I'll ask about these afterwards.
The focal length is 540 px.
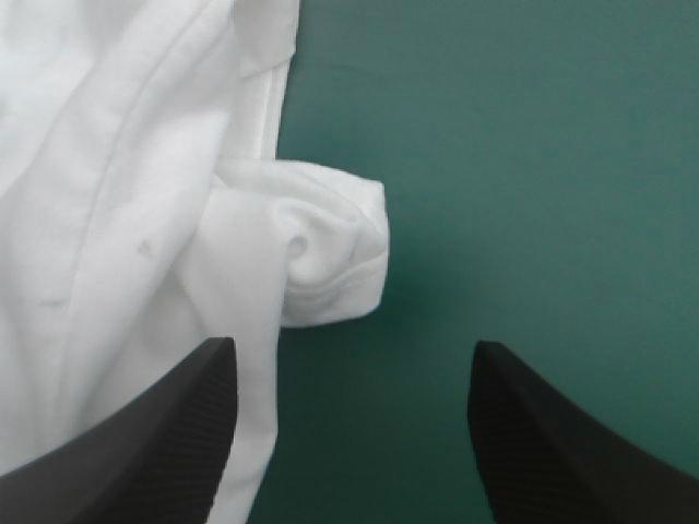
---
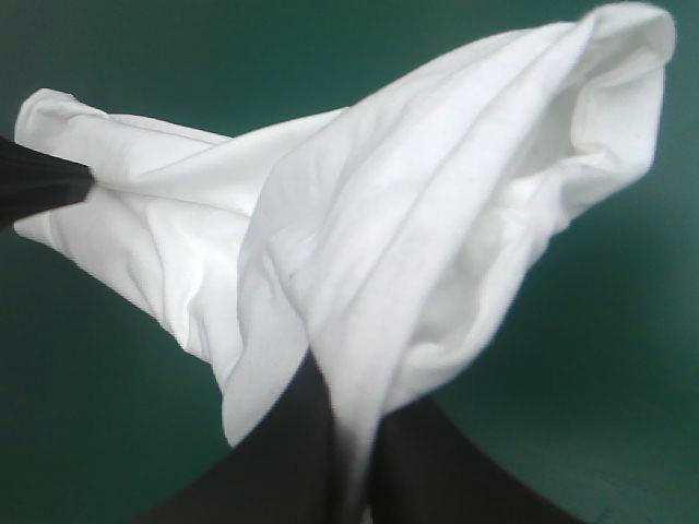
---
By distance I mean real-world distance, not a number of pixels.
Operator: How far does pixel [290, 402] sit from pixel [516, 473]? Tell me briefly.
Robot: About 18.7 centimeters apart.
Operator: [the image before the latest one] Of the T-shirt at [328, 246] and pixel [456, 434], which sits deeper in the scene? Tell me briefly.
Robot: The more distant is pixel [456, 434].
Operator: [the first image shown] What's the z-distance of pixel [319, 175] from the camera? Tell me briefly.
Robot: It's 15.2 centimeters away.
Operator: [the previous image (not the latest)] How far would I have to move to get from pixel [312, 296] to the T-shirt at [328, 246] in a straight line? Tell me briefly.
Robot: They're about 1.7 centimeters apart.
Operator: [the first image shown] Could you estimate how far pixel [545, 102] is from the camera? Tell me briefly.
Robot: It's about 16.4 centimeters away.
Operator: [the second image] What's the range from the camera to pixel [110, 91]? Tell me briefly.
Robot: 44.7 centimeters.
